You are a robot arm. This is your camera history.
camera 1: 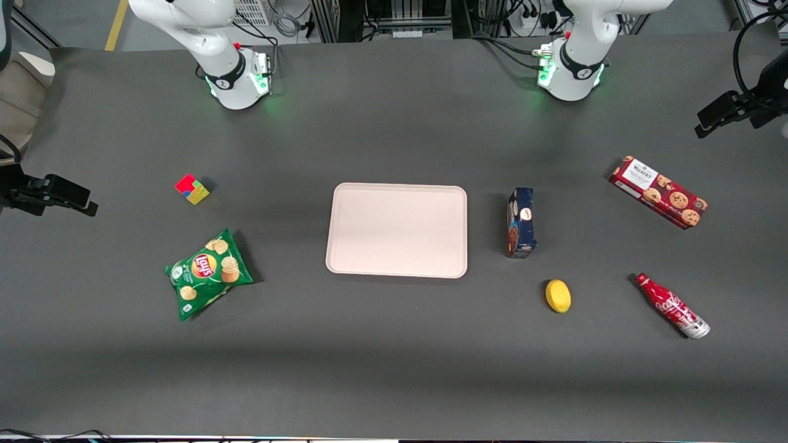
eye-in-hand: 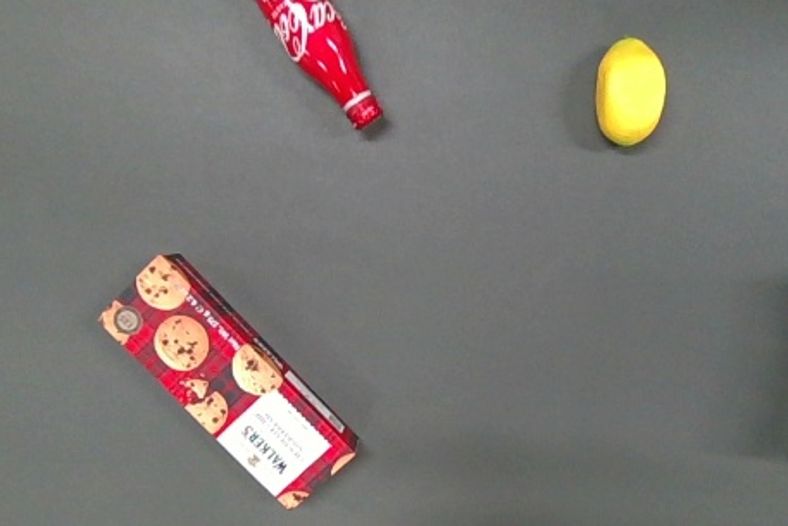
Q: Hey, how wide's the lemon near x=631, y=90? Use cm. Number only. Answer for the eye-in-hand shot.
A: 5.3
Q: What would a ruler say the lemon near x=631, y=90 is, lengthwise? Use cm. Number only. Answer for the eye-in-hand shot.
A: 8.2
